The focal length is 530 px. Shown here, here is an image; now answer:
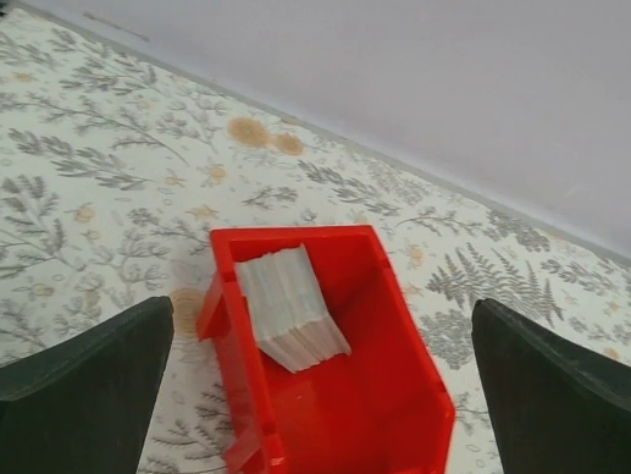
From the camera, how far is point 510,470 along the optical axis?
118 millimetres

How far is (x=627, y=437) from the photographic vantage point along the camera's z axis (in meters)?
0.072

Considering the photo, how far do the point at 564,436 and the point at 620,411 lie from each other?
2.0 cm

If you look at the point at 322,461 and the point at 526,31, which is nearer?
the point at 322,461

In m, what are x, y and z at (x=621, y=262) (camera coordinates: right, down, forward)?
(0.365, 0.030, 0.610)

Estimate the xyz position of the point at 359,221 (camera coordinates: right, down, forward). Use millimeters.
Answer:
(41, -14, 484)

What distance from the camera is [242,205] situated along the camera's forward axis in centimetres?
44.4

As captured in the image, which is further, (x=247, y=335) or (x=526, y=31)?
(x=526, y=31)

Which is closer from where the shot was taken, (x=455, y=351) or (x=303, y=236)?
(x=303, y=236)

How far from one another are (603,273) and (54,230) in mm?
553

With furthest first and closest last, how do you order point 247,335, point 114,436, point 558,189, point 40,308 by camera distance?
point 558,189 → point 40,308 → point 247,335 → point 114,436

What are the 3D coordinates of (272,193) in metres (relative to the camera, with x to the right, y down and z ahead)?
(-0.037, -0.038, 0.466)

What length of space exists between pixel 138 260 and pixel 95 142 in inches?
4.61

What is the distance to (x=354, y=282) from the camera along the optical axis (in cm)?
37.7

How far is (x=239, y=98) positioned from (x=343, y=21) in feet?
0.415

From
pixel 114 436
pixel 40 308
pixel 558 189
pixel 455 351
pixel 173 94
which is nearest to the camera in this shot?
pixel 114 436

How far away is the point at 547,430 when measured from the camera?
0.321 feet

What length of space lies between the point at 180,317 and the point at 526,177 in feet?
1.337

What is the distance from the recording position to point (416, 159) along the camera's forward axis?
570 millimetres

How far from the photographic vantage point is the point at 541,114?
20.18 inches

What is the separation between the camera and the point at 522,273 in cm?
52.9

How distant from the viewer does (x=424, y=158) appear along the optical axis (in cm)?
57.2

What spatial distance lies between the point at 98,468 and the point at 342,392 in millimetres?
284
